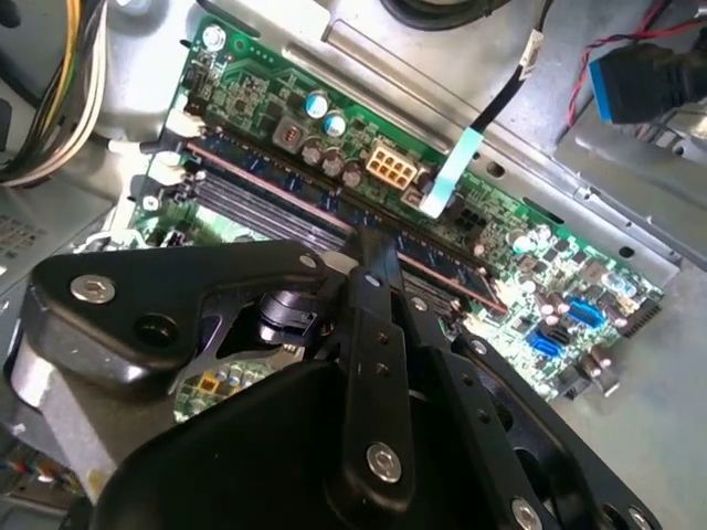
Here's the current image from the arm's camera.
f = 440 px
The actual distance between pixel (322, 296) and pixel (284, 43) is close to 108 mm.
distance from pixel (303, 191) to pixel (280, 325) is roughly 67 mm
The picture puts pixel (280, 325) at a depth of 108 mm.
